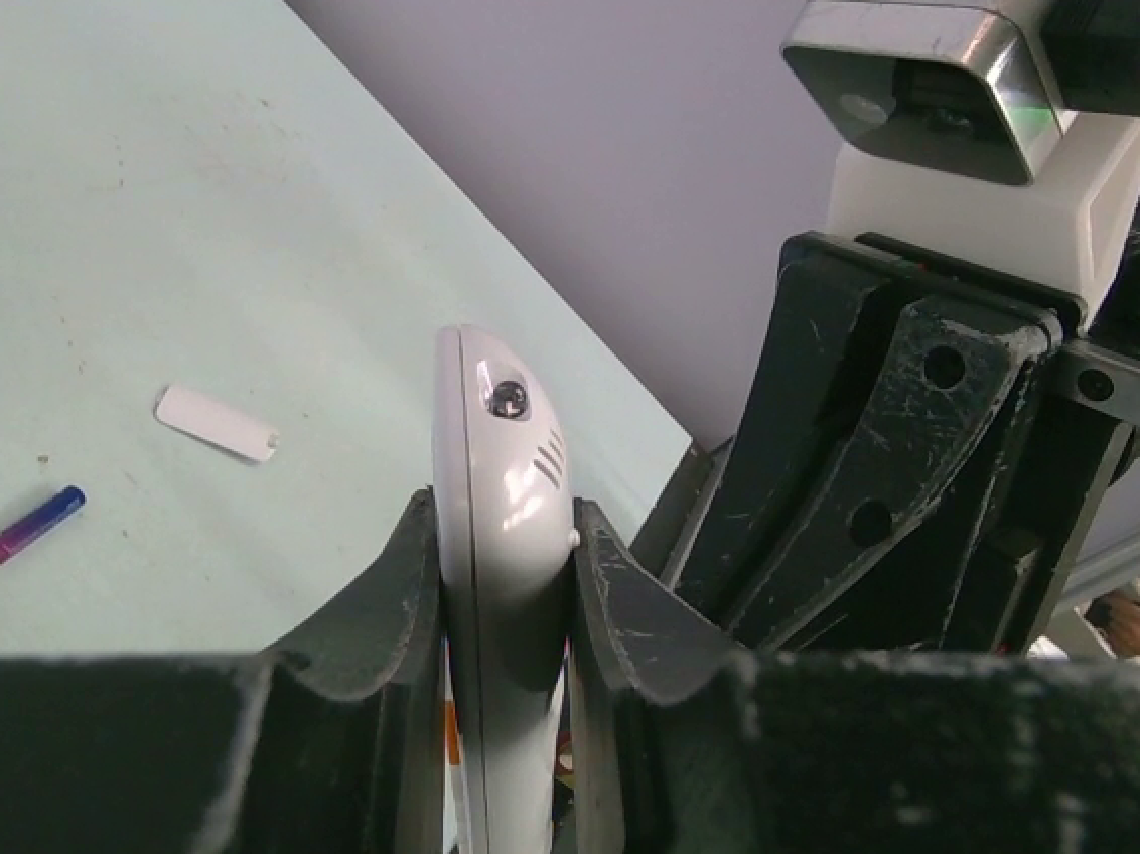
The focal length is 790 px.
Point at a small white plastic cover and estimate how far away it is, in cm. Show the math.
Position in the image: (186, 411)
Endpoints: (160, 400), (274, 447)
Apparent span = sqrt((274 - 160)^2 + (447 - 400)^2) = 123 px
Real span: about 6.1 cm
Depth = focal length * real span / apparent span = 790 * 6.1 / 123 = 39.2 cm
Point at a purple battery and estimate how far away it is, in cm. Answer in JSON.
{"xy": [69, 498], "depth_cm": 32.4}
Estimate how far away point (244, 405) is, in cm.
43.1
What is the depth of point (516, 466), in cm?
10.6
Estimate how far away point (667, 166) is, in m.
0.773
